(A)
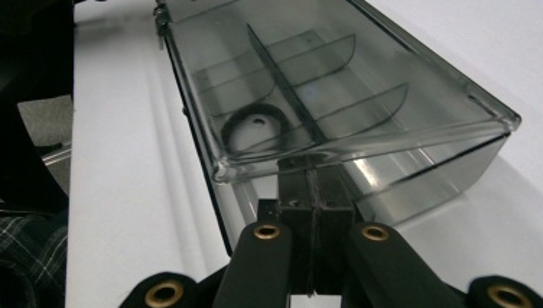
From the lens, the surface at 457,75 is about 14.8 centimetres away.
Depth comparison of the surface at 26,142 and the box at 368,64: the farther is the surface at 26,142.
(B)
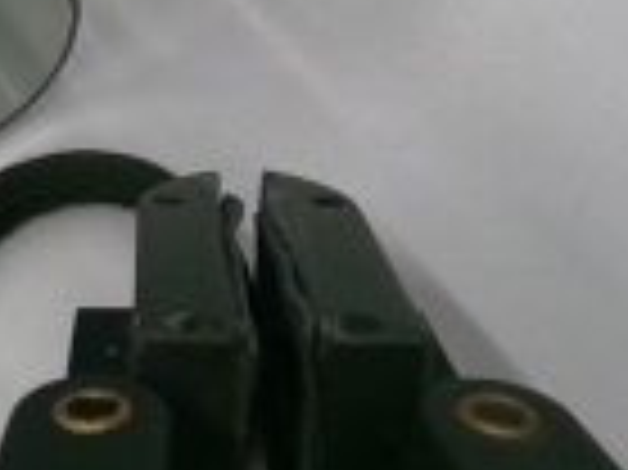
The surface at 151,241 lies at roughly 8.3 centimetres from the camera.
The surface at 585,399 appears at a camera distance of 11.4 centimetres.
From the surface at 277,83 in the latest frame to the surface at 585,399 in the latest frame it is 5.3 centimetres.
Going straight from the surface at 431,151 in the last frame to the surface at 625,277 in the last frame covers 2.6 centimetres.
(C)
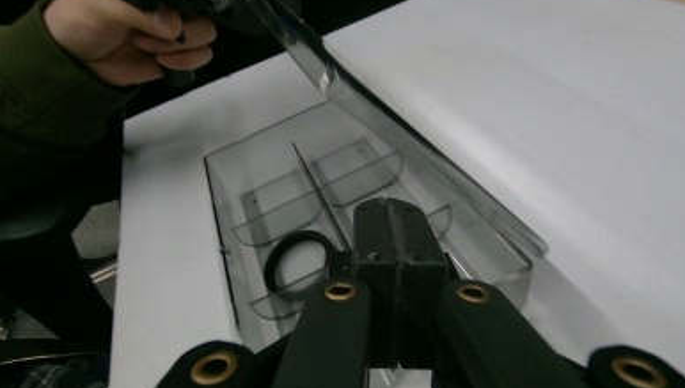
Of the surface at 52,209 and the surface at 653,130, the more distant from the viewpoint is the surface at 52,209.
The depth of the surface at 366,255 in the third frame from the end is 6.3 centimetres.
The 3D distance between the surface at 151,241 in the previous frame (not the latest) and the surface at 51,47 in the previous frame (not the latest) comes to 4.7 centimetres.
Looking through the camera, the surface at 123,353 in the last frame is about 23.0 centimetres away.
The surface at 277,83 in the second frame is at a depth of 12.9 centimetres.
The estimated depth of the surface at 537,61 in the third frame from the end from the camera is 20.7 centimetres.
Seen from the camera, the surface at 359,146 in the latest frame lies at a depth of 30.2 centimetres.
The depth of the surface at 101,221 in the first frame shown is 18.9 centimetres.
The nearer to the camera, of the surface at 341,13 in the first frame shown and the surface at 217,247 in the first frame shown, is the surface at 217,247 in the first frame shown.
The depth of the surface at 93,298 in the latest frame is 44.4 centimetres.
